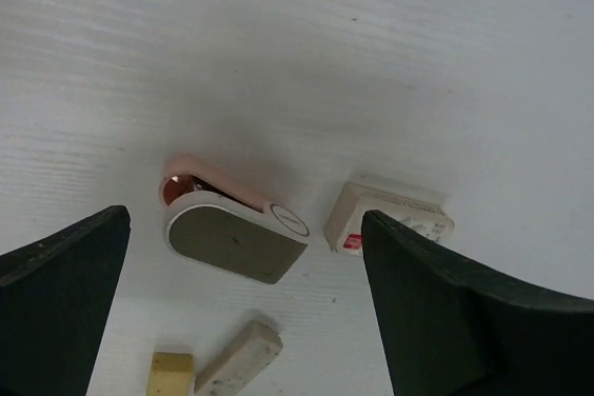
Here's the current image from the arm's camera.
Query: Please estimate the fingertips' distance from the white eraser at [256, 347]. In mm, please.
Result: My estimate: 103mm.
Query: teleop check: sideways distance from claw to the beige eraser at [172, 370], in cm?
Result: Just about 4.0cm left.
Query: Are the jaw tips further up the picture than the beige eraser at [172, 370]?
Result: Yes.
